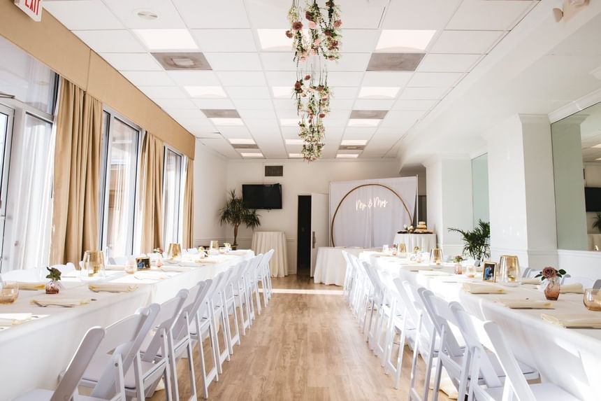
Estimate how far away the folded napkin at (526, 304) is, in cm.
209.2
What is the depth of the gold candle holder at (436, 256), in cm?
460.9
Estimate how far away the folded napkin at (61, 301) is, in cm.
201.0
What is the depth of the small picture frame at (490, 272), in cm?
321.3
